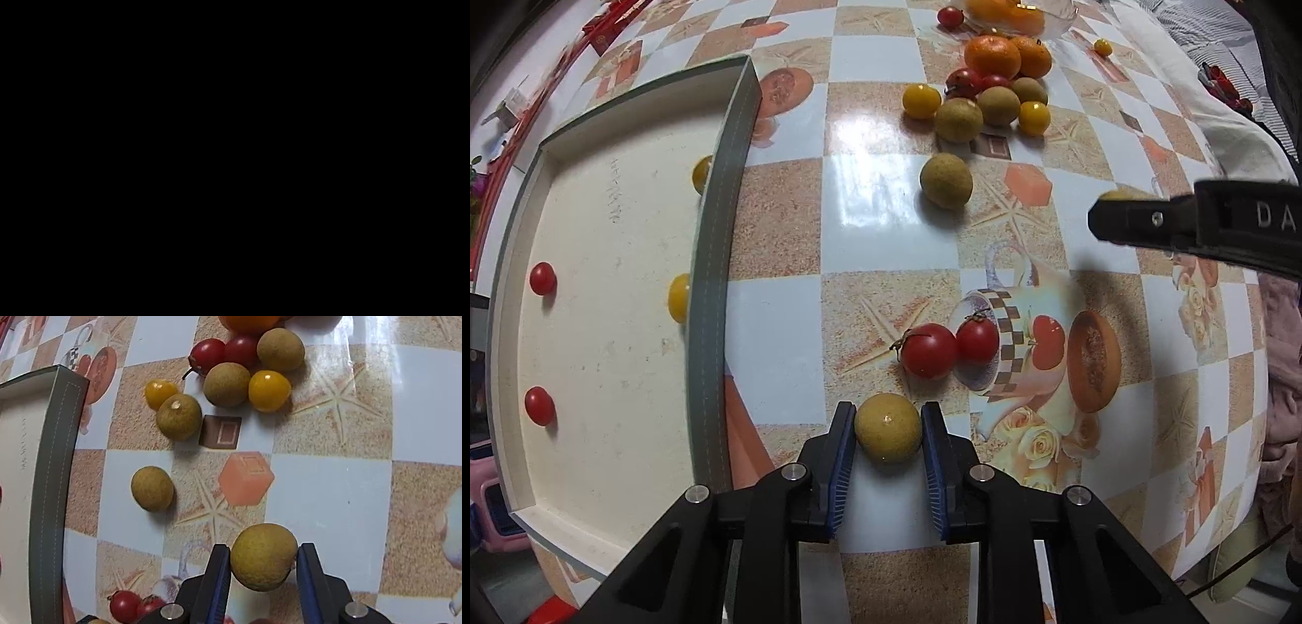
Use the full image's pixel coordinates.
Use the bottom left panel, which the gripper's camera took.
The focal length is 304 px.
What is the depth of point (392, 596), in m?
0.13
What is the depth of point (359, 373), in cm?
15.1
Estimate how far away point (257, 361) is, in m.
0.16
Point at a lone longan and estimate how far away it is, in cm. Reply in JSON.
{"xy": [152, 487], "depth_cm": 16.1}
